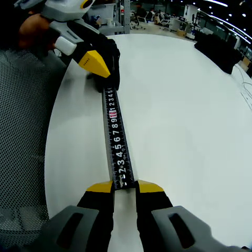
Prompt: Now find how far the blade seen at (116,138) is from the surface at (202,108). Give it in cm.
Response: 17.5 centimetres

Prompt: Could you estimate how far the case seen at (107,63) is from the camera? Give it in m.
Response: 0.153 metres

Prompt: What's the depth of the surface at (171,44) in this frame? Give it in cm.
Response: 34.6 centimetres

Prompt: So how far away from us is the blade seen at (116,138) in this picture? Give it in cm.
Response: 13.8 centimetres

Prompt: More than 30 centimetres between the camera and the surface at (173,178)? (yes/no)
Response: No

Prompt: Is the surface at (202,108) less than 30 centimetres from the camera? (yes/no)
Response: Yes

